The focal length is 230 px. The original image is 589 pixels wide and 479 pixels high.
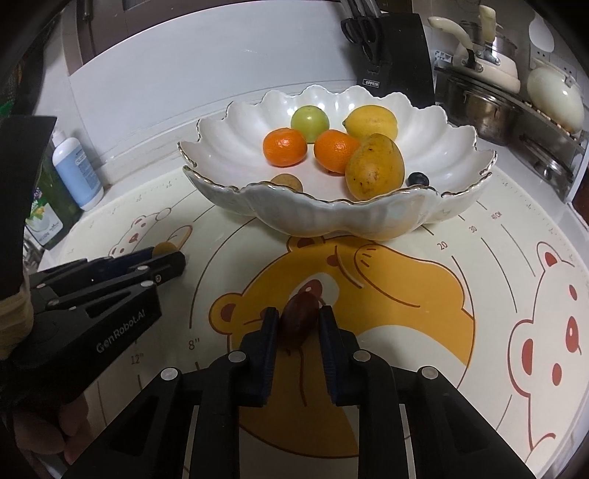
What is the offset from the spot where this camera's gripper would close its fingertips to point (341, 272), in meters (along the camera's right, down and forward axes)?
(0.028, -0.024, 0.022)

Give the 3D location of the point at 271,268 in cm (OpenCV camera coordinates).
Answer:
(-1.8, 1.0, 15.8)

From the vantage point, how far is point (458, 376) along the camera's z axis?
0.312 feet

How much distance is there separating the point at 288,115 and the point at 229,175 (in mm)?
144

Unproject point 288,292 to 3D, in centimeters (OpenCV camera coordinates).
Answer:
(-0.6, 2.5, 14.5)

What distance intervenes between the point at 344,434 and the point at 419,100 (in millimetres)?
494

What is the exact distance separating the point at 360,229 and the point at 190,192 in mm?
203

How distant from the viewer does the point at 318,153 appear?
19.5 cm

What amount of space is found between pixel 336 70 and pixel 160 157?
0.375 meters

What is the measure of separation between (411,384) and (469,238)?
0.520ft

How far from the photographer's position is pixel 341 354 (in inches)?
3.09

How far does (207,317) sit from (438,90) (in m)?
0.631

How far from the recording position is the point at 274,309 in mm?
114

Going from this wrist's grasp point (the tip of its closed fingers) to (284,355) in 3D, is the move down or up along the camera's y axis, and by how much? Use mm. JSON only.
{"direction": "down", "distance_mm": 21}

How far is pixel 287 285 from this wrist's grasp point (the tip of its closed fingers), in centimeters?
2.6

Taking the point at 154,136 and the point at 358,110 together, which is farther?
the point at 154,136

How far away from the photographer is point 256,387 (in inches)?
2.57

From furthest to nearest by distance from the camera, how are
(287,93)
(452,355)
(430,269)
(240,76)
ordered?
1. (287,93)
2. (240,76)
3. (430,269)
4. (452,355)

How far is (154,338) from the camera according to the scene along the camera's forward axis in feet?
0.420

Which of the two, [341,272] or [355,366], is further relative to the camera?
[341,272]

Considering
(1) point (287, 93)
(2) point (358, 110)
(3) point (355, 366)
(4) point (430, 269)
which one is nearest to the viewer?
(3) point (355, 366)

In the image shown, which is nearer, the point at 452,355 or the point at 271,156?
the point at 452,355

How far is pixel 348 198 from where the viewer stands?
187 mm

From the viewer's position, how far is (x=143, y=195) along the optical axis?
9.87 inches

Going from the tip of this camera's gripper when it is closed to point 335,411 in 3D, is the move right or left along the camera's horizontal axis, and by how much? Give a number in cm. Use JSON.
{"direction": "right", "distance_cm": 1.9}

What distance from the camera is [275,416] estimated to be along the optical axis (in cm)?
9.7

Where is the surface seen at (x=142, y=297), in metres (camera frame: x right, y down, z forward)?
(-0.070, 0.020, 0.084)
